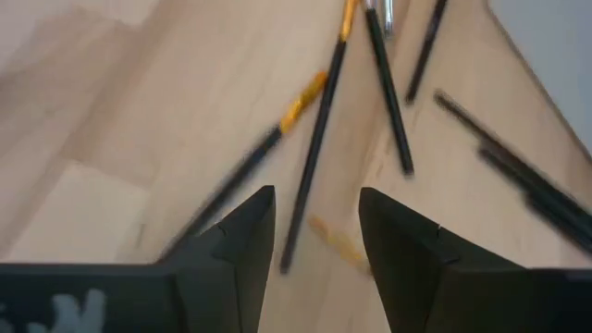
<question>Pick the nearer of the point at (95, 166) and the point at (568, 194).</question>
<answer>The point at (95, 166).</answer>
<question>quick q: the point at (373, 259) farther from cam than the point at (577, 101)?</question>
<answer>No.</answer>
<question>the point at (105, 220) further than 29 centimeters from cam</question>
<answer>No.</answer>
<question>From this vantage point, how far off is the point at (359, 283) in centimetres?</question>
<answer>13.8 centimeters.</answer>
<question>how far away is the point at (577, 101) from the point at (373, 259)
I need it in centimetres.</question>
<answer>16.3 centimeters.</answer>
